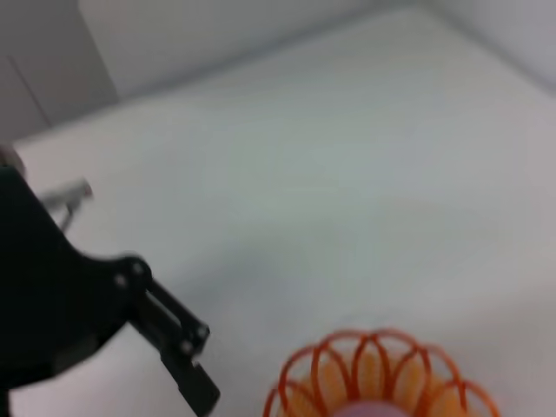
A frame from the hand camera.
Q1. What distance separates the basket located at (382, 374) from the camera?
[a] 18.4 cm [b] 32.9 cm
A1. b

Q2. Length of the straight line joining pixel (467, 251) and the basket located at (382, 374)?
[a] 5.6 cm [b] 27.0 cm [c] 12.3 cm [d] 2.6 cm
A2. c

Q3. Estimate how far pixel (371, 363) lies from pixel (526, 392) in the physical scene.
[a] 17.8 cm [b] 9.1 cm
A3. b

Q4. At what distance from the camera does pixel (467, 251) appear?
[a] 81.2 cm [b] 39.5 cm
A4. b

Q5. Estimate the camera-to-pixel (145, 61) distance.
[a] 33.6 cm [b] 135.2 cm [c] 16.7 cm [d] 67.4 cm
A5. d

